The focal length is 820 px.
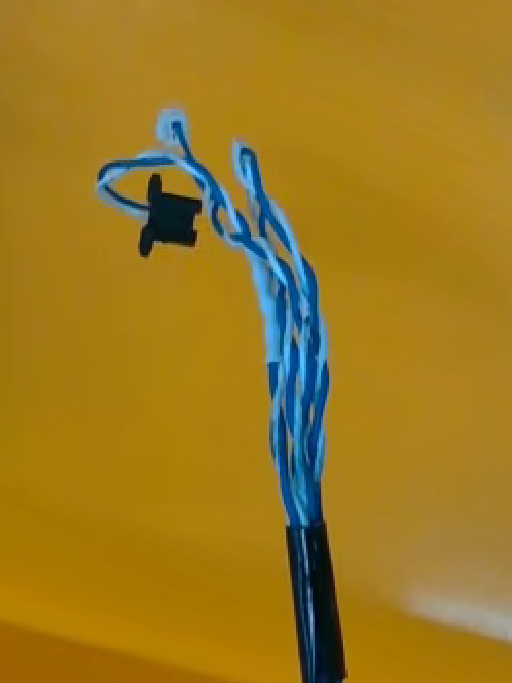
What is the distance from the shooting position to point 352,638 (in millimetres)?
257

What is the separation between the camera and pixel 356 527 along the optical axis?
0.242m

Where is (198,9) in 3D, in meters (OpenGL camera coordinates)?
(-0.013, 0.077, -0.193)

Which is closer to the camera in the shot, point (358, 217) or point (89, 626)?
point (358, 217)

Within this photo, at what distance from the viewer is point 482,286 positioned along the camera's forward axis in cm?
21.2

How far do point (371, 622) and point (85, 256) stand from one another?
0.143m

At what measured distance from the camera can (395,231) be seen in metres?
0.209

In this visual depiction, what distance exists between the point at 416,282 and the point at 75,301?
9.1cm

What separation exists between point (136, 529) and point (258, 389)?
60 millimetres

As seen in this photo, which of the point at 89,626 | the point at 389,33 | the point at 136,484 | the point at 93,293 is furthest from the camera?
the point at 89,626

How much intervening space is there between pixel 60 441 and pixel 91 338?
34mm

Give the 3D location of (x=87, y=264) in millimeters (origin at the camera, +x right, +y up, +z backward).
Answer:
(-44, 20, -218)

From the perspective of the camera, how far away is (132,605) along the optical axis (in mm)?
258

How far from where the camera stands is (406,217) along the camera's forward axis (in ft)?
0.680

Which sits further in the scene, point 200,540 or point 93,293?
point 200,540

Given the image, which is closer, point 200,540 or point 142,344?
point 142,344

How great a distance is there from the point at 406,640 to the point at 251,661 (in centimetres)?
5.1

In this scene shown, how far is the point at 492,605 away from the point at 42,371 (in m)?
0.155

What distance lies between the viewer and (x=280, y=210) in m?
0.208

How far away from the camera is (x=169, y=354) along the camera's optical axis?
0.225 meters

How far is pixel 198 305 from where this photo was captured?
0.220 m

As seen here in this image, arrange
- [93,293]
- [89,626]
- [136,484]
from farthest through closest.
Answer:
[89,626] > [136,484] > [93,293]

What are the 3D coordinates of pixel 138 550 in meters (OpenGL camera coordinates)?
(-0.036, -0.064, -0.250)
